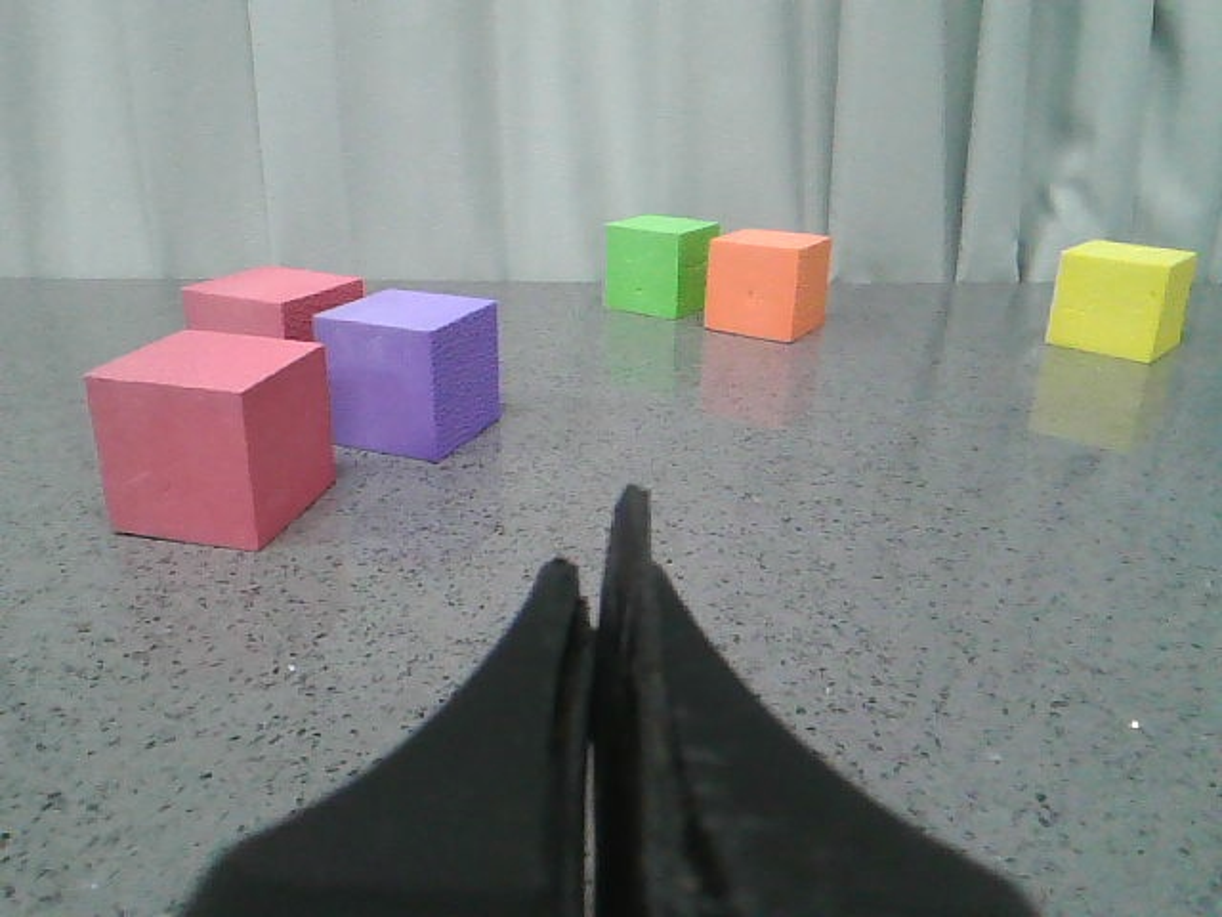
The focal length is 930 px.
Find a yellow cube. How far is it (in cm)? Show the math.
Location: (1121, 295)
Edge pixels: (1056, 285), (1185, 310)
Apparent span = √((1185 − 1056)² + (310 − 285)²) = 131 px
Actual span ≈ 7.8 cm
Distance from the camera = focal length × actual span ÷ apparent span = 930 × 7.8 ÷ 131 = 55.4 cm
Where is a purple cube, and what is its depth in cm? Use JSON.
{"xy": [413, 363], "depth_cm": 40.0}
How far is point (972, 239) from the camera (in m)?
0.77
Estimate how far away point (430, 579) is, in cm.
32.1
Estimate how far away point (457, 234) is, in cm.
74.9
